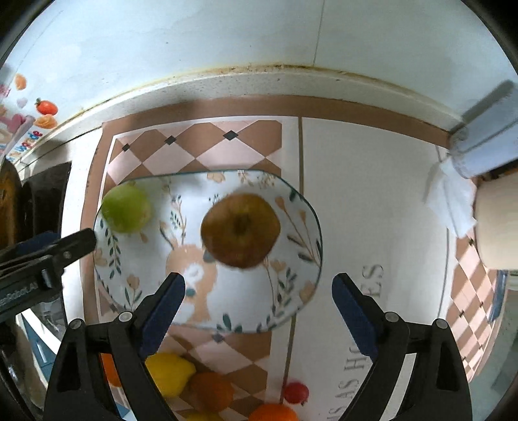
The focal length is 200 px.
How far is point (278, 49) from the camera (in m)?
0.156
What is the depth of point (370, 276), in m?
0.192
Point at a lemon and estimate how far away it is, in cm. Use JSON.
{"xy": [168, 372], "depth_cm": 15.4}
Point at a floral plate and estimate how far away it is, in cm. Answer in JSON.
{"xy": [245, 304], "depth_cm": 19.1}
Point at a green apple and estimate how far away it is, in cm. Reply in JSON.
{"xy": [126, 209], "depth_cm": 16.7}
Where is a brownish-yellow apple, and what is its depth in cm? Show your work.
Pixel: (241, 230)
Edge pixels: (217, 260), (263, 199)
Span in the image = √((263 - 217)² + (260 - 199)²) = 76 px
Physical span ≈ 6.0 cm
Distance = focal length · physical span / span in the image = 200 · 6.0 / 76 = 15.8 cm
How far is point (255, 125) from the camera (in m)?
0.222
